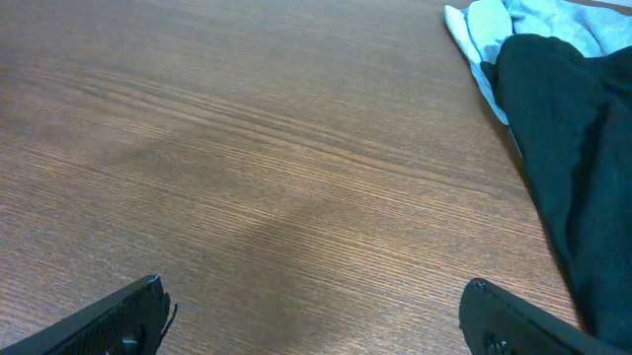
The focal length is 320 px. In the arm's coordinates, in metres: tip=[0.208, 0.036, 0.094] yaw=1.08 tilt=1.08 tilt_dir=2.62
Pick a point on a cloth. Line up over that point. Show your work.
Cloth: at (563, 92)
Where the gripper would land: (299, 351)
Gap right in the picture: about 0.228 m
Gap up in the picture: about 0.205 m
Picture right, in the arm's axes = (cos(yaw), sin(yaw)) = (cos(1.08), sin(1.08)) = (0.471, 0.882)
Picture up, in the arm's axes = (-sin(yaw), cos(yaw)) = (-0.882, 0.471)
Move = gap right * picture right + gap up * picture up = 0.228 * (0.471, 0.882) + 0.205 * (-0.882, 0.471) = (-0.073, 0.298) m
New position = tip + move = (0.208, 0.036) + (-0.073, 0.298) = (0.135, 0.334) m
Distance to move = sqrt((-0.073)^2 + 0.298^2) = 0.307 m
Lined up already (within 0.02 m)? 0.307 >= 0.02, so no
